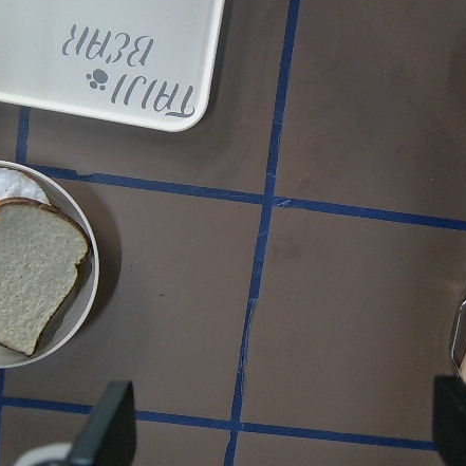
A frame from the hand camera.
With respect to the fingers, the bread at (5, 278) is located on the left.
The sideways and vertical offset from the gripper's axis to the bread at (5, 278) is 0.234 meters left and 0.036 meters down.
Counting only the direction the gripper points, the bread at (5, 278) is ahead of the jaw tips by 0.293 meters.
